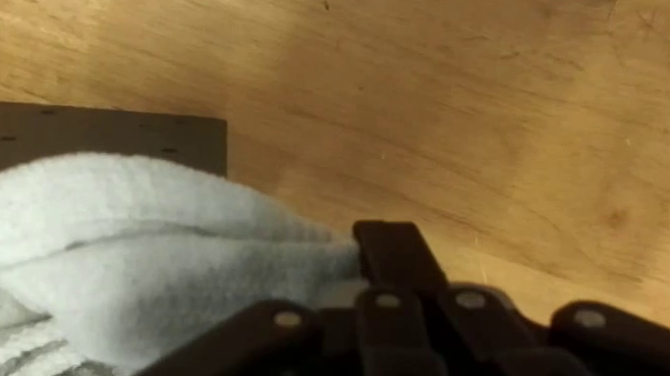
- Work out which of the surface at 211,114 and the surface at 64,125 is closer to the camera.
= surface at 64,125
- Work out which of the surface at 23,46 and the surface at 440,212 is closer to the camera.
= surface at 23,46
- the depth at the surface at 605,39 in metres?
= 0.302
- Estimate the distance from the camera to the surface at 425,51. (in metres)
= 0.292
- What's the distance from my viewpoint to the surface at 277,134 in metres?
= 0.292
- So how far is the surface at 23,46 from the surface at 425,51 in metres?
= 0.159
